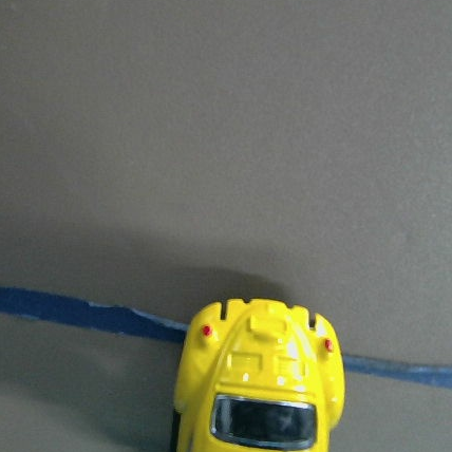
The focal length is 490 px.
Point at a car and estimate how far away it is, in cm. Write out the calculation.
Position in the image: (259, 393)
Edges: (174, 390), (344, 390)
Size in the image = 344 - 174 = 170 px
Actual size: about 4.7 cm
Depth = focal length * actual size / size in the image = 490 * 4.7 / 170 = 13.5 cm
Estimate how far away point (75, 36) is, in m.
0.132
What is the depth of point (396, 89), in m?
0.132
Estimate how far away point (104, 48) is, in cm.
13.3
